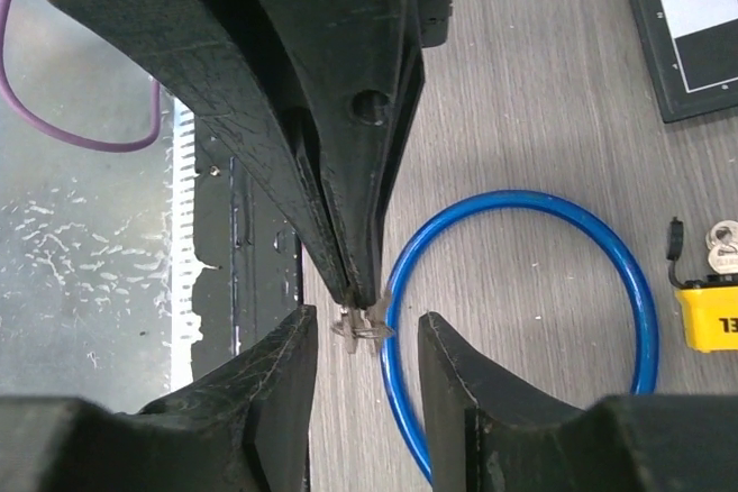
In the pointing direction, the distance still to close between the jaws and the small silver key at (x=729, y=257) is 9.0 cm.
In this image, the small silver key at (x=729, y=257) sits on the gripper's right.
